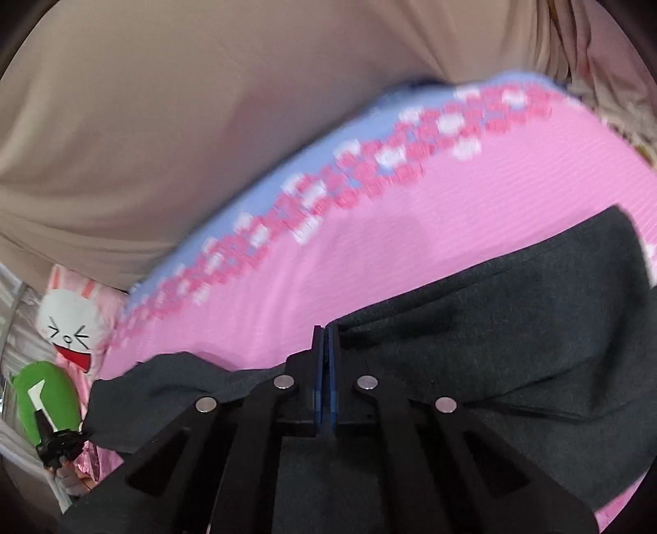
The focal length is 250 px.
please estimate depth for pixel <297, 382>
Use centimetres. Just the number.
8.1
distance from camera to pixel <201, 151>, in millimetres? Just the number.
303
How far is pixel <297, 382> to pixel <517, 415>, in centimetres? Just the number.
11.0
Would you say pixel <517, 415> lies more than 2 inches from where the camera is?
yes
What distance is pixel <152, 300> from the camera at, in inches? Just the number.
18.0
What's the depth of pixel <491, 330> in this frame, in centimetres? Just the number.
11.2
